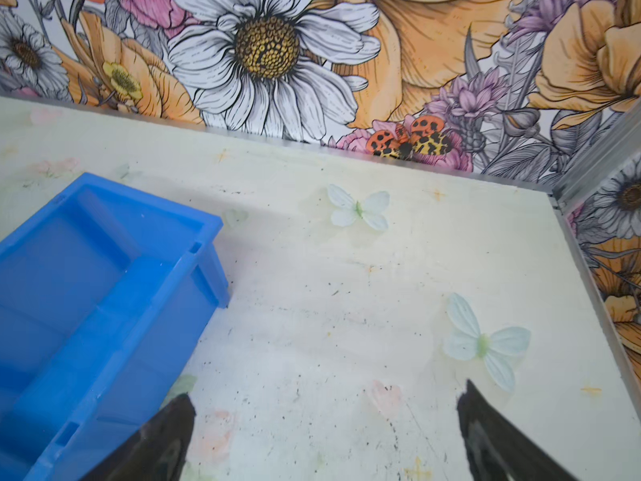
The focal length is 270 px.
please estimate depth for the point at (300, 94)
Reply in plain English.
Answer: Estimated at 18.2 in.
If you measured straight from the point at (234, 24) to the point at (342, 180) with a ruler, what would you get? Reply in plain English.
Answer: It comes to 10.3 in.
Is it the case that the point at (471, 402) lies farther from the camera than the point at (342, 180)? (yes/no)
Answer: No.
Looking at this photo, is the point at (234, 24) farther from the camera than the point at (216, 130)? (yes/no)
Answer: No.
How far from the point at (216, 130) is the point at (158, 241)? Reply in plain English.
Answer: They're about 11.6 in apart.
